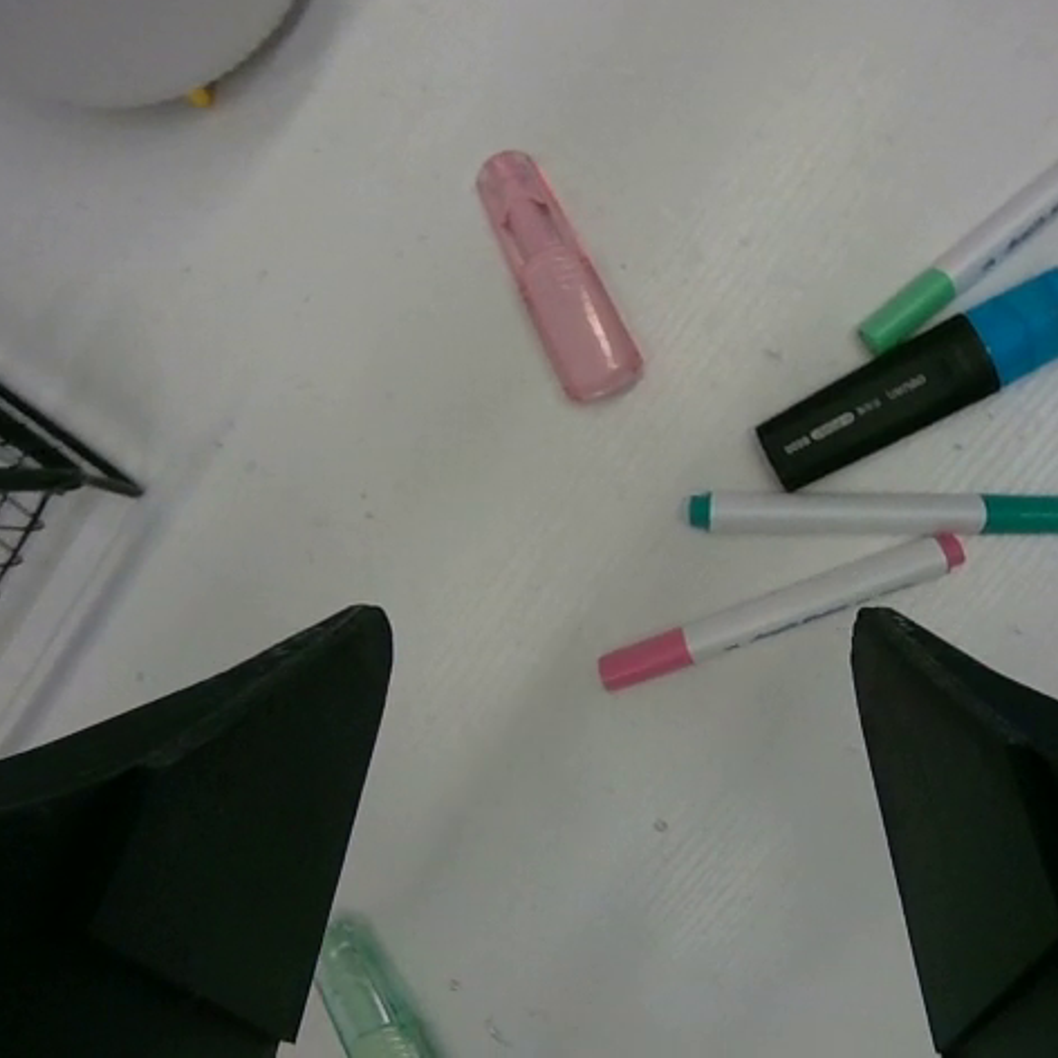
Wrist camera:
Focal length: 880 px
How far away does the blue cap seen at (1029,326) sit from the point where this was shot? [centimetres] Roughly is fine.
26 cm.

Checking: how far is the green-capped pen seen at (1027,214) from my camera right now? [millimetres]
271 mm.

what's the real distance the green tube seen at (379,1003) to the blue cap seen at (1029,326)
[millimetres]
304 mm.

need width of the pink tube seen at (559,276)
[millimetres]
24 mm.

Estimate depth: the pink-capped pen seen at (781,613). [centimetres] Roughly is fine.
29 cm.

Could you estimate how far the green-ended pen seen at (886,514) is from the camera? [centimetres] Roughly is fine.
28 cm.

